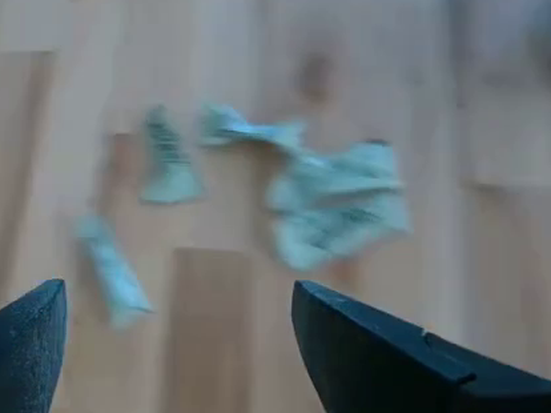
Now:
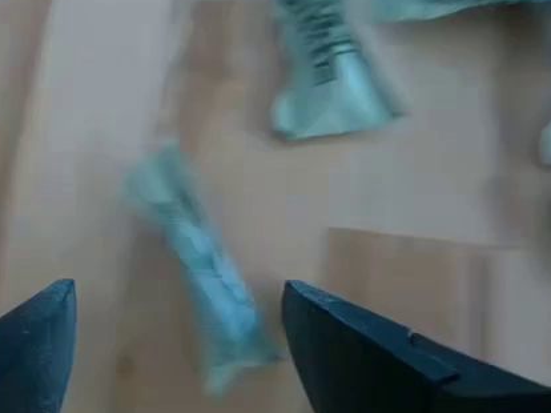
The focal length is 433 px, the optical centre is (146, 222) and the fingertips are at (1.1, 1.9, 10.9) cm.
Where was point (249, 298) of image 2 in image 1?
[135, 282]
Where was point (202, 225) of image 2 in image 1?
[111, 247]
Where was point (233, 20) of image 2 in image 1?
[130, 145]
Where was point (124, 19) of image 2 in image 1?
[75, 144]
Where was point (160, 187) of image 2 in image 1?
[92, 229]
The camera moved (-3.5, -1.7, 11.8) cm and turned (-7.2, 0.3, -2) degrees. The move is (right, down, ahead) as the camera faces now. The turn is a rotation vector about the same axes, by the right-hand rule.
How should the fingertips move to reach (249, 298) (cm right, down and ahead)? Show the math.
Same point in image 1: (135, 282)
Lens distortion: small
With the camera's turn undone = (135, 282) rotated by (7.2, -0.3, 2) degrees = (132, 227)
Disparity in x = 132 - 249 = -117 px
Pixels from centre = 132 - 146 = -14 px
Depth = (focal length · move right - pixels from centre · move ahead) / disparity = (433 · (-3.5) - (-14) · 11.8) / (-117) = (-1515.5 - (-165.2)) / (-117) = -1350.3 / (-117) = 11.5 cm
Right of the camera = (x - centre x) · depth / focal length = (249 - 146) · 11.5 / 433 = 2.7 cm
Down from the camera = (y - centre y) · depth / focal length = (298 - 222) · 11.5 / 433 = 2.0 cm
From the fingertips = (right, down, depth) - fingertips = (2.7, 2.0, 11.5) - (1.1, 1.9, 10.9) = (1.6, 0.1, 0.6) cm
Would the fingertips close on that exact spot? maybe
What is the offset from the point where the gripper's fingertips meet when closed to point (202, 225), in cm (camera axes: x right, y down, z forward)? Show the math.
Same point in image 1: (111, 247)
Lens distortion: small
With the camera's turn undone = (111, 247) rotated by (7.2, -0.3, 2) degrees = (109, 191)
Disparity in x = 109 - 202 = -93 px
Pixels from centre = 109 - 146 = -37 px
Depth = (focal length · move right - pixels from centre · move ahead) / disparity = (433 · (-3.5) - (-37) · 11.8) / (-93) = (-1515.5 - (-436.6)) / (-93) = -1078.9 / (-93) = 11.6 cm
Right of the camera = (x - centre x) · depth / focal length = (202 - 146) · 11.6 / 433 = 1.5 cm
Down from the camera = (y - centre y) · depth / focal length = (225 - 222) · 11.6 / 433 = 0.1 cm
From the fingertips = (right, down, depth) - fingertips = (1.5, 0.1, 11.6) - (1.1, 1.9, 10.9) = (0.4, -1.8, 0.7) cm
Would the fingertips close on that exact spot? maybe
